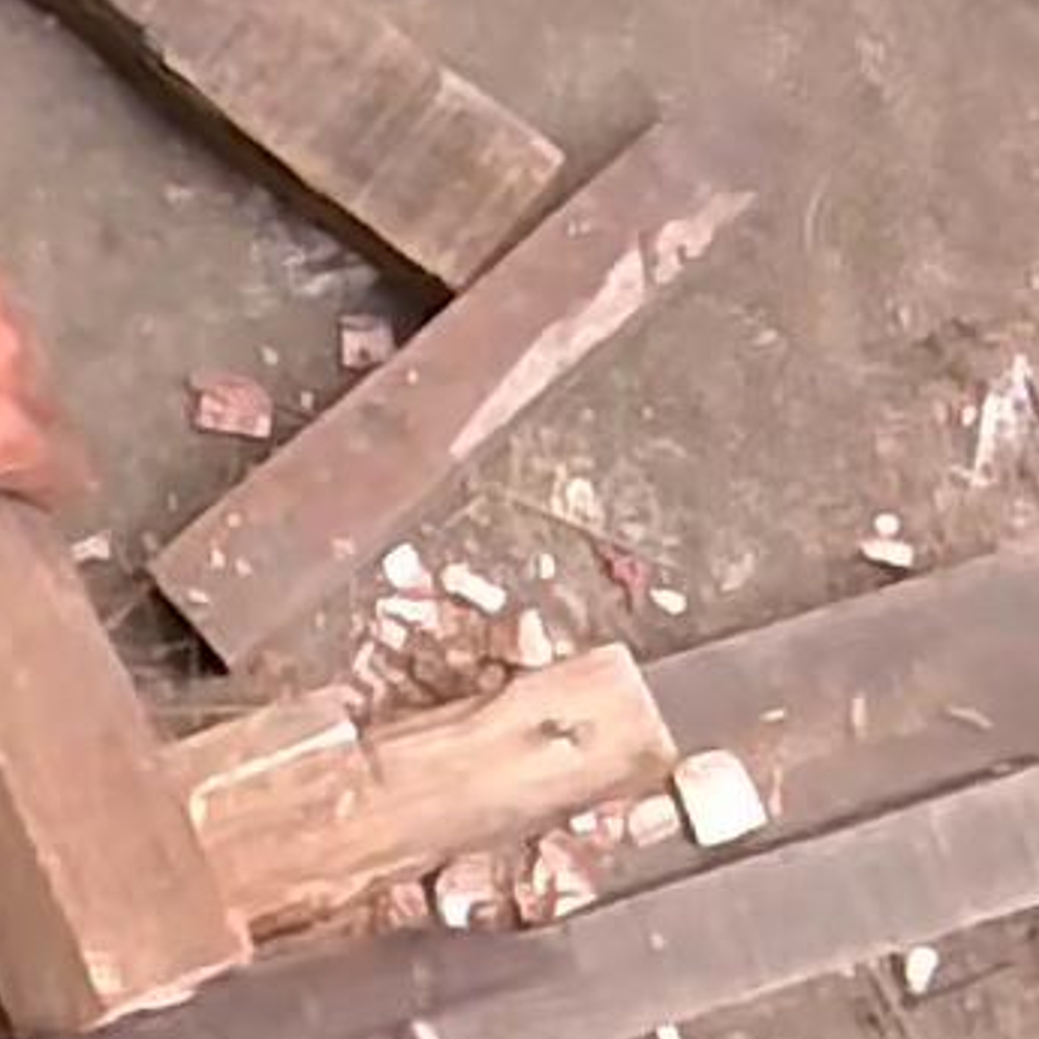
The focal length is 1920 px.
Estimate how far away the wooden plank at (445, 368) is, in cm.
60.2
